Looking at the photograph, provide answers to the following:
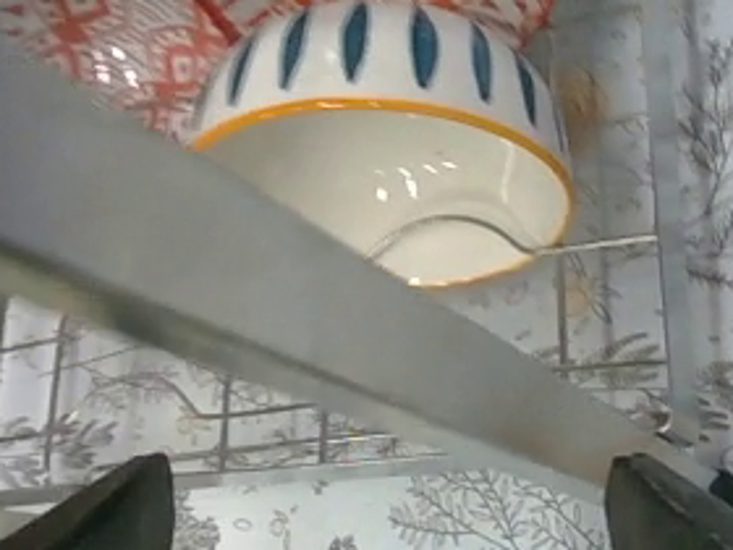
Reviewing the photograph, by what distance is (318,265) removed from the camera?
122 millimetres

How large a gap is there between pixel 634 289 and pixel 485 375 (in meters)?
0.20

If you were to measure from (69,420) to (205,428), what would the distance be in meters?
0.08

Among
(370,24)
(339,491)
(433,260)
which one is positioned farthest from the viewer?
(339,491)

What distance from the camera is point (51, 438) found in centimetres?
46.2

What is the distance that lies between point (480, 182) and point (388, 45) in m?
0.05

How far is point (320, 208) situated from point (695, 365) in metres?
0.13

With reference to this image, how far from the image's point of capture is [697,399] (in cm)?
32.4

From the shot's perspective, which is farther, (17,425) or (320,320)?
(17,425)

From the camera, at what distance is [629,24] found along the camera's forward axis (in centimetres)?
37.6

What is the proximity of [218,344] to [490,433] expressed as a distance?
61mm

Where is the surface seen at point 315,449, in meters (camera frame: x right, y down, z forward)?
(-0.019, 0.067, 0.391)

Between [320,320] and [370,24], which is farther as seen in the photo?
[370,24]

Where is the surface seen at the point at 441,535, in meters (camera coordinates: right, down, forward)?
(0.026, 0.091, 0.354)

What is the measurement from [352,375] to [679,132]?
10.25 inches

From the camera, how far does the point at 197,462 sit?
41.7 cm

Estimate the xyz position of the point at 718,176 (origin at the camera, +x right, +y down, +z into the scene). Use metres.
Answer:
(0.118, -0.033, 0.342)

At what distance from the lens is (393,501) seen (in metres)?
0.37

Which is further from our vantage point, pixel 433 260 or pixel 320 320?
pixel 433 260

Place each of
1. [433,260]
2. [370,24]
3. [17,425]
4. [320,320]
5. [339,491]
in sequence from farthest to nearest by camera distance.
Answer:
[17,425], [339,491], [433,260], [370,24], [320,320]

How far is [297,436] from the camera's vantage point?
1.302 ft

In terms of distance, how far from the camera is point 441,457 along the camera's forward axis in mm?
363

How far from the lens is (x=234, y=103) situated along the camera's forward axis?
10.47 inches
